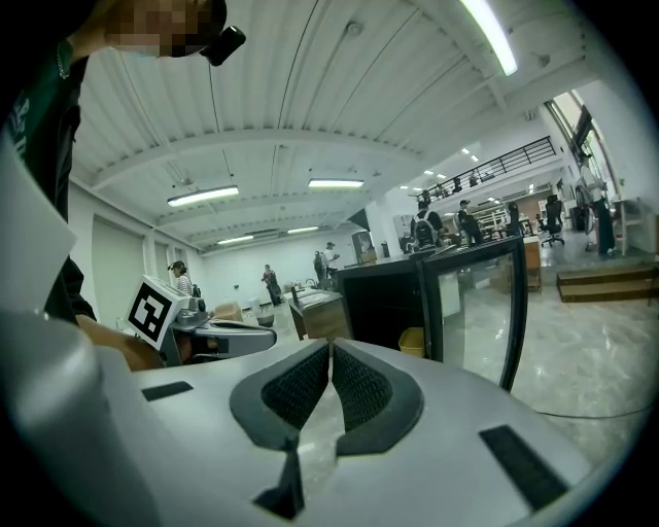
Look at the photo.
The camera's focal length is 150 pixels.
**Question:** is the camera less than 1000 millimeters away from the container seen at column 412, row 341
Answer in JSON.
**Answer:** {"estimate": true}

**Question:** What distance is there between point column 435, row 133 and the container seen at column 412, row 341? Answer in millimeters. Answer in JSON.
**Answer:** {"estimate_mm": 3405}

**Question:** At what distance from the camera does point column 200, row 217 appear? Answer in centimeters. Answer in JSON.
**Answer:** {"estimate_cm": 312.4}

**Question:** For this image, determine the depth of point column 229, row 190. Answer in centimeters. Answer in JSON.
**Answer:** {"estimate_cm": 210.9}

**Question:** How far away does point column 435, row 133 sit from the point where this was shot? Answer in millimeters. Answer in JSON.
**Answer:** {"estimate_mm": 2001}

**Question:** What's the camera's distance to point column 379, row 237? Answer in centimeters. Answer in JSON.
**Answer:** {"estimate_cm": 467.8}

